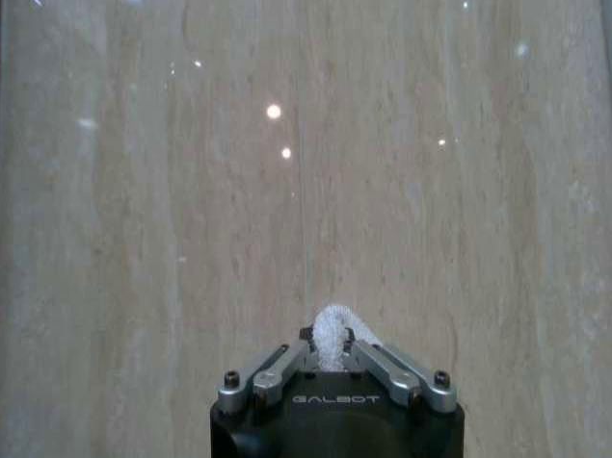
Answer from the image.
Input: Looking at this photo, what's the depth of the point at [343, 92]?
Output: about 0.261 m
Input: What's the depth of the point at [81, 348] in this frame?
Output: about 0.241 m
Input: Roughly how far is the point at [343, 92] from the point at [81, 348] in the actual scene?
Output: about 0.259 m
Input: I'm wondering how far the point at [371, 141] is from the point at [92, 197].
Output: about 0.230 m
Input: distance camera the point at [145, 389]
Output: about 0.239 m
